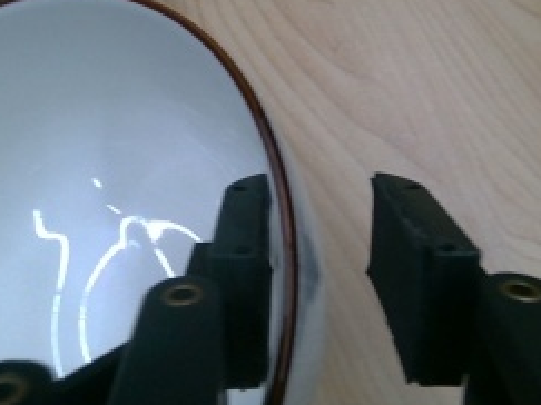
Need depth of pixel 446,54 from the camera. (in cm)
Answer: Approximately 23.5 centimeters.
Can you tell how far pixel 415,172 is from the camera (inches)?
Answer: That's 8.5 inches.
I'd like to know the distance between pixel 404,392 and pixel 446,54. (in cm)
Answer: Around 15.8 centimeters, point to point.
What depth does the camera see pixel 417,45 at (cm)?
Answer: Maybe 23.7 centimeters.
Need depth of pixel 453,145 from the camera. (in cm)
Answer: The camera is 22.0 centimeters from pixel 453,145.
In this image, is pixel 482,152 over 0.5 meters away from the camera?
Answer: no
